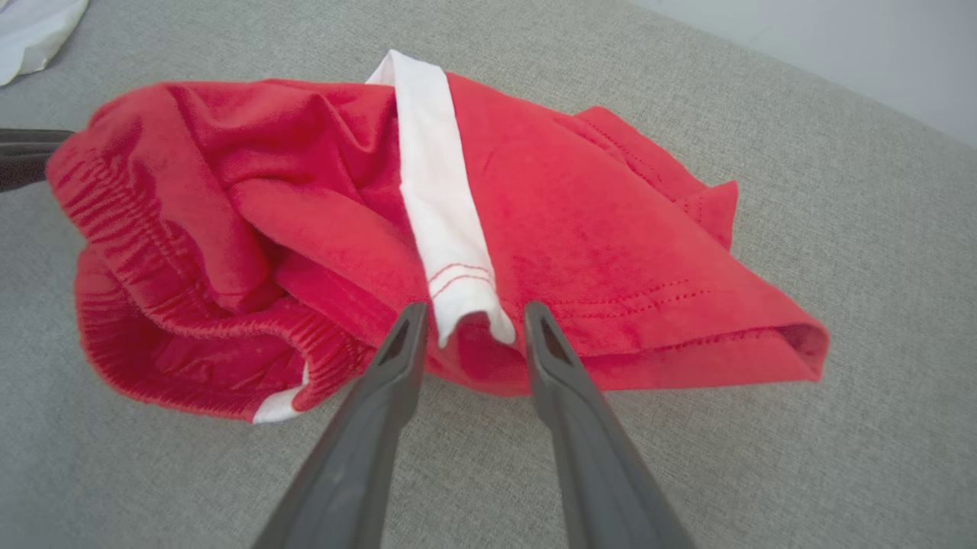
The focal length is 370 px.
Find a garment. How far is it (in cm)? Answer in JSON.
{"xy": [286, 207], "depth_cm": 11.2}
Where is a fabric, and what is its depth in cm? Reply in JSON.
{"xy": [805, 466], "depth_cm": 13.5}
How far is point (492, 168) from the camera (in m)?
0.139
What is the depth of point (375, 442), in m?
0.068
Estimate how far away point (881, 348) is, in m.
0.151
